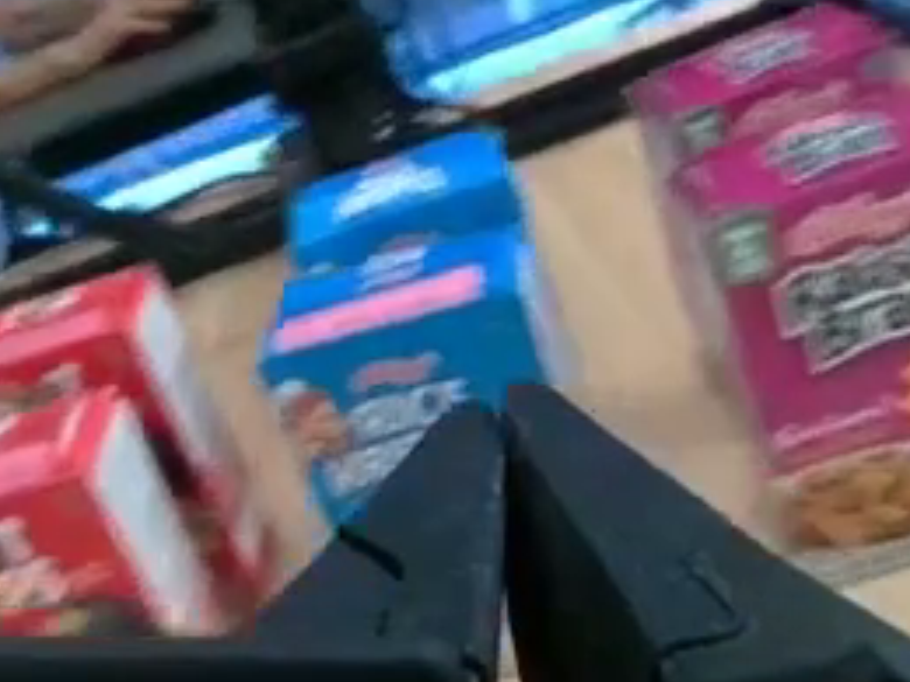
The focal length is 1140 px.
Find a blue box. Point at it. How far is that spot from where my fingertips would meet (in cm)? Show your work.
Where the fingertips would meet: pixel (498, 430), depth ≈ 10.9 cm
Blue box: pixel (411, 334), depth ≈ 28.8 cm
Ahead = object depth - fingertip depth = 28.8 - 10.9 = 17.9 cm
Right of the fingertips ≈ -0.5 cm
Down from the fingertips ≈ 0.6 cm
Straight-line distance = sqrt(ahead^2 + right^2 + down^2) = sqrt(17.9^2 + (-0.5)^2 + 0.6^2) = 17.9 cm
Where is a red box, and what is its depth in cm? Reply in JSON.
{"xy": [5, 526], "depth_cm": 28.1}
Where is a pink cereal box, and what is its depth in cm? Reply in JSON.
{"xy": [845, 215], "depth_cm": 27.7}
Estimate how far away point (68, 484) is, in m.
0.278
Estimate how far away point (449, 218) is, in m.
0.352
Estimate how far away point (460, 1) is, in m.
3.903
